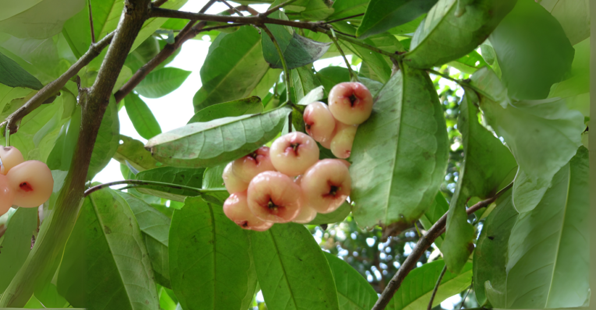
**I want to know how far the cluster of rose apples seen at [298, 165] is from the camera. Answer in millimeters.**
327 mm

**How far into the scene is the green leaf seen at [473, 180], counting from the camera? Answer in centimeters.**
33.3 cm

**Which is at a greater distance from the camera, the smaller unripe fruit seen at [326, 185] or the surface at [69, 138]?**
the surface at [69, 138]

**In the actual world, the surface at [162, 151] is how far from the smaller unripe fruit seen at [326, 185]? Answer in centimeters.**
9.6 cm

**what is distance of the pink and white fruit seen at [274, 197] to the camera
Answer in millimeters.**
315 mm

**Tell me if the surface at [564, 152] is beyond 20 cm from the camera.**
yes

